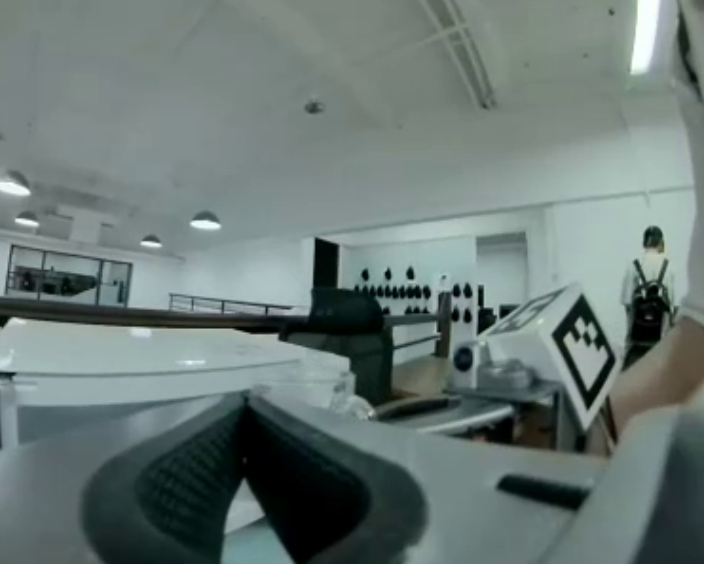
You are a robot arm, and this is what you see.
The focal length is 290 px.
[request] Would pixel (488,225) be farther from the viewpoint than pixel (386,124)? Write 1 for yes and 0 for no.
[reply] 1
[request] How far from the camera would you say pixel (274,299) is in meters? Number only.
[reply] 5.31
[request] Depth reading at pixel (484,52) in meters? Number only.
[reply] 2.34
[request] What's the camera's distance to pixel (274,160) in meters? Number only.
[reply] 4.55
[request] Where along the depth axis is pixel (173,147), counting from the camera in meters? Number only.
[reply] 3.61
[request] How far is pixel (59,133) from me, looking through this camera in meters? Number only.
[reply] 2.43
